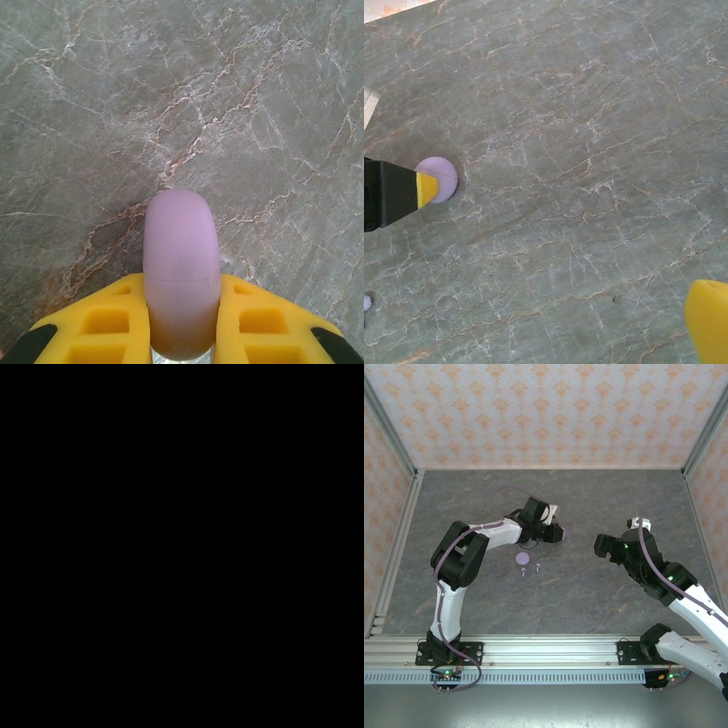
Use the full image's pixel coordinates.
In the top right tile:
Prompt: How far forward until the jaws are level with the case at (x=443, y=174)? Reply in plain English.
Response: Looks like 259 millimeters.

Prompt: How far to the side of the end effector does the case at (x=443, y=174) lie? Reply in plain English.
Response: For the case at (x=443, y=174): 79 millimeters left.

